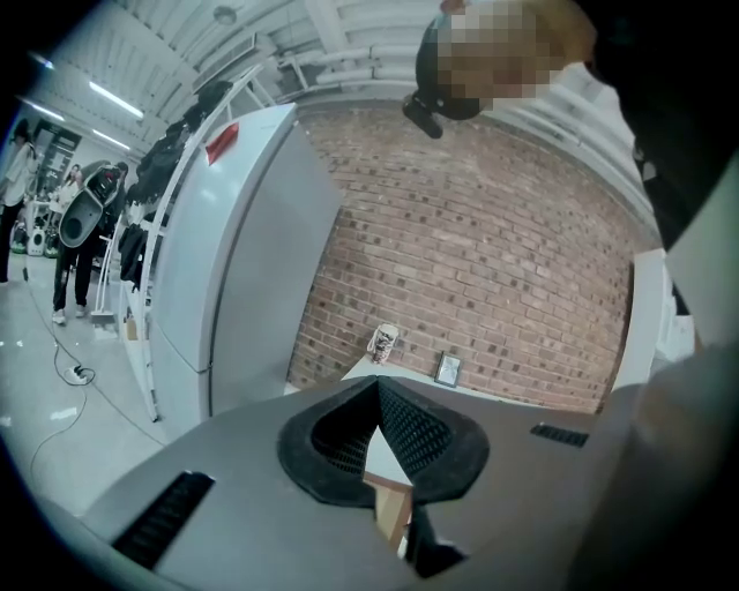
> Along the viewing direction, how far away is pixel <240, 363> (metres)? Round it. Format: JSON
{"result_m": 0.52}
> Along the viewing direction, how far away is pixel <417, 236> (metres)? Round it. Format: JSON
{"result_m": 0.84}
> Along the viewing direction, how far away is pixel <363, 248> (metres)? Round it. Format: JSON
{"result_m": 0.89}
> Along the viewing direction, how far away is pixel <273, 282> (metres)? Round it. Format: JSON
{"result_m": 0.58}
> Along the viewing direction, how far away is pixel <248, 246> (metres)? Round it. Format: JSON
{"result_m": 0.44}
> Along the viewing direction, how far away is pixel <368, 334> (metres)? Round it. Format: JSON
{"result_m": 0.86}
